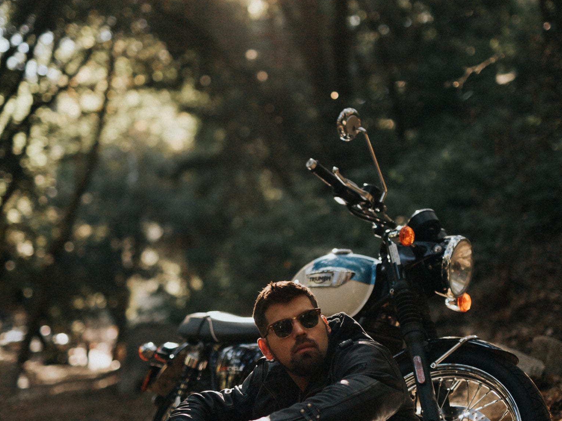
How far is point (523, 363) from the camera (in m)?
5.156
